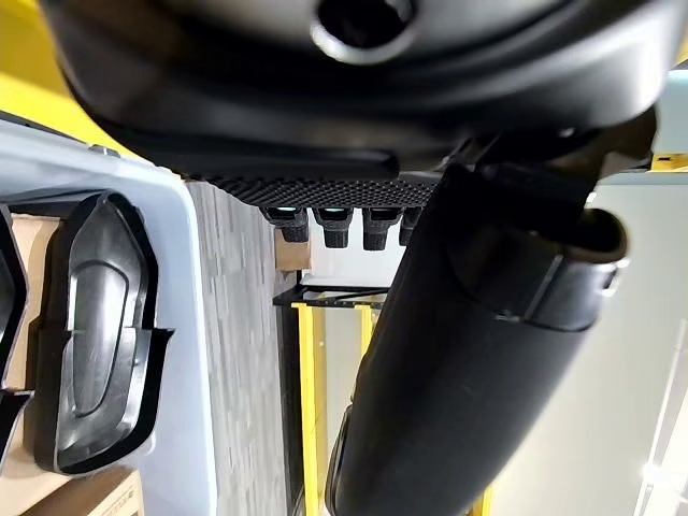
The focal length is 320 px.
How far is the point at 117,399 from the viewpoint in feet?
1.261

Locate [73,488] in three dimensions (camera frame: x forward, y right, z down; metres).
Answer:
(0.364, -0.325, 0.245)

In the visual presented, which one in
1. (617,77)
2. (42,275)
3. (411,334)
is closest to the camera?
(617,77)

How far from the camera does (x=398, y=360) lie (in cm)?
6.5

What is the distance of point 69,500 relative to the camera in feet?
1.152

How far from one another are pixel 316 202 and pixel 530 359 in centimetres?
6.9

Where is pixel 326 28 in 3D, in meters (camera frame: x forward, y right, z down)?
(0.039, -0.004, -0.029)

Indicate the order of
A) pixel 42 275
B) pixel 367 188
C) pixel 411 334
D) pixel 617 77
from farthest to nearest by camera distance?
pixel 42 275 > pixel 367 188 > pixel 411 334 > pixel 617 77

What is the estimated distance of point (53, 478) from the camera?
343mm

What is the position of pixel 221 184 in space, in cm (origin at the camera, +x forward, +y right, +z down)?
(8.0, -3.4, -2.2)

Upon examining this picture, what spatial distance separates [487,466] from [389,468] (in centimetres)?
2.1

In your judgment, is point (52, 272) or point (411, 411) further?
point (52, 272)

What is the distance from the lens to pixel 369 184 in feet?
0.261

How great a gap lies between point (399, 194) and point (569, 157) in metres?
0.043

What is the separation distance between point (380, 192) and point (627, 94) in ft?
0.174

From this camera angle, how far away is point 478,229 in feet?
0.176

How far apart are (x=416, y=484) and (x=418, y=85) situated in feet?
0.261

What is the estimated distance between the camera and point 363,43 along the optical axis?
0.040m

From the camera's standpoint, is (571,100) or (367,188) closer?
(571,100)

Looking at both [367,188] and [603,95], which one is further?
[367,188]

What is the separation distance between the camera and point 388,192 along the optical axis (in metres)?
0.087

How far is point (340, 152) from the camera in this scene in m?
0.054
